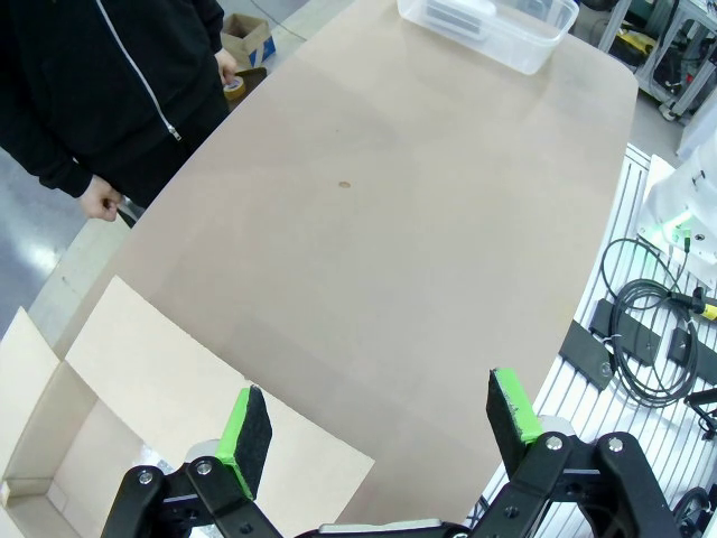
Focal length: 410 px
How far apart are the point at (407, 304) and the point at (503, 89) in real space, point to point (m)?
0.414

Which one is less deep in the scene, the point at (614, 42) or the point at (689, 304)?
point at (689, 304)

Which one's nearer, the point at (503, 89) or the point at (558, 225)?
point at (558, 225)

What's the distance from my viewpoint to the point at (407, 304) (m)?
0.494

